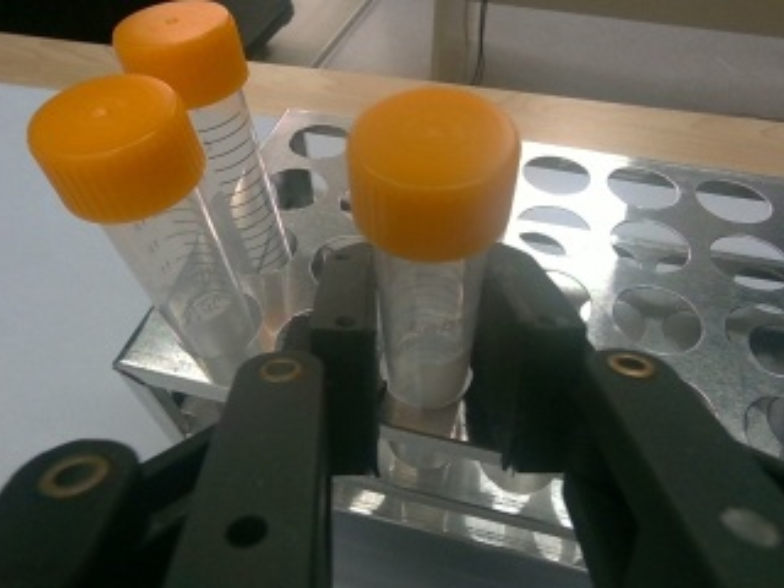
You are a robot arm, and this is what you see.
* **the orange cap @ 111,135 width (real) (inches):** 0.8
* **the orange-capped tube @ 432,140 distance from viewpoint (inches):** 2.1
